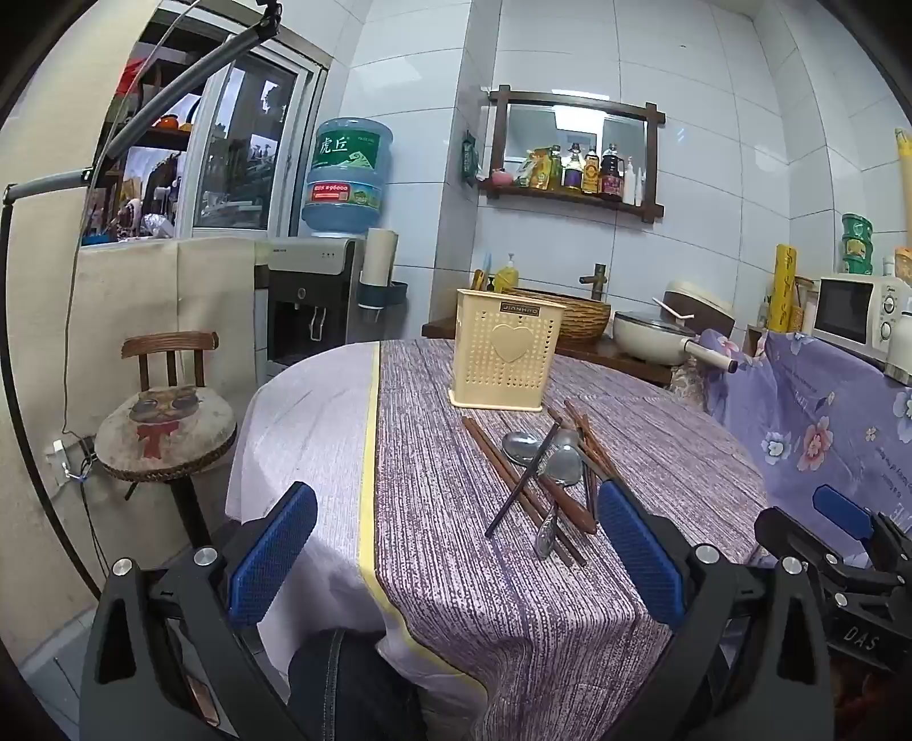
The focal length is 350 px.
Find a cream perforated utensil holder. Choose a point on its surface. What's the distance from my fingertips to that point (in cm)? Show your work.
Where the fingertips would meet: pixel (456, 473), depth ≈ 13.1 cm
Cream perforated utensil holder: pixel (505, 349), depth ≈ 45.4 cm
Ahead = object depth − fingertip depth = 45.4 − 13.1 = 32.3 cm
Right of the fingertips ≈ 6.3 cm
Down from the fingertips ≈ -7.8 cm
Distance = √(ahead² + right² + down²) = √(32.3² + 6.3² + (-7.8)²) = 33.8 cm
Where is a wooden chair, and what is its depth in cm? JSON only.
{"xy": [166, 422], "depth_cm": 47.8}
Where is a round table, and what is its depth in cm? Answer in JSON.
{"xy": [655, 445], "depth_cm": 41.8}
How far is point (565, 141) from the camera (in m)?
1.18
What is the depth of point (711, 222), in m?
1.07
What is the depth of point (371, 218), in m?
1.01
